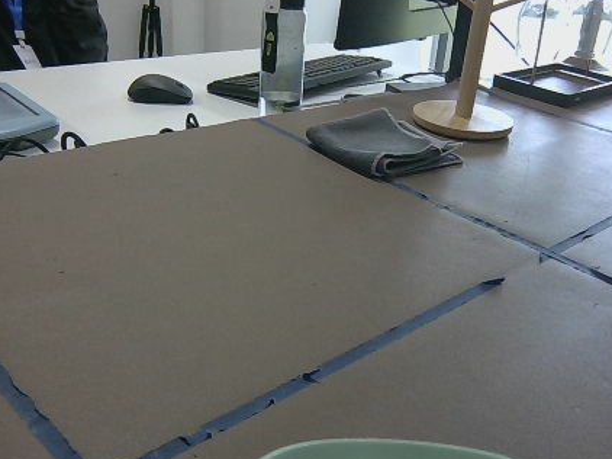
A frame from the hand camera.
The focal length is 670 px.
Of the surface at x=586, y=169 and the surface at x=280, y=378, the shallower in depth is the surface at x=280, y=378.
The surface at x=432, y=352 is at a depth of 41.0cm.
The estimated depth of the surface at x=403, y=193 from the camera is 64.0cm.
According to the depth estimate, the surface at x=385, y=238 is 54.9cm from the camera.
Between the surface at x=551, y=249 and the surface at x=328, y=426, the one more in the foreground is the surface at x=328, y=426.
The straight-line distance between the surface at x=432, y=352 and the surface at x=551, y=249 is 20.3cm.
